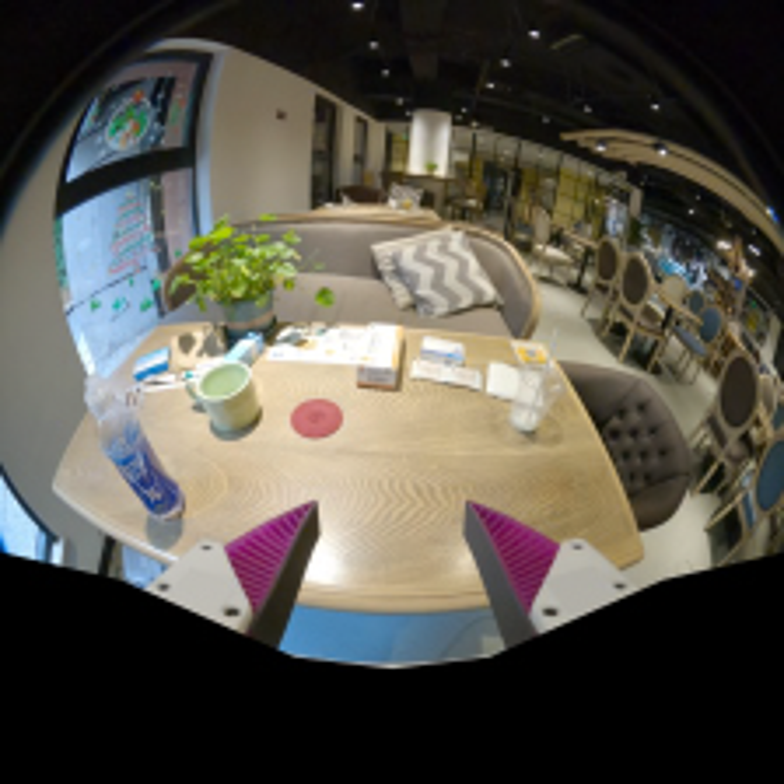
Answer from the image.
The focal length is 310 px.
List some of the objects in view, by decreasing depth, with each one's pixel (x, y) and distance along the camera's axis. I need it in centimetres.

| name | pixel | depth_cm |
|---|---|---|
| wooden dining chair | [544, 253] | 335.6 |
| wooden dining chair | [607, 257] | 223.4 |
| wooden dining chair | [638, 285] | 180.3 |
| gray sofa | [341, 246] | 149.6 |
| gray zigzag pillow | [442, 274] | 129.5 |
| white orange box | [383, 362] | 56.1 |
| green potted plant | [229, 267] | 54.6 |
| red round coaster | [316, 418] | 51.4 |
| light green mug | [225, 393] | 51.0 |
| clear glass cup | [537, 386] | 47.0 |

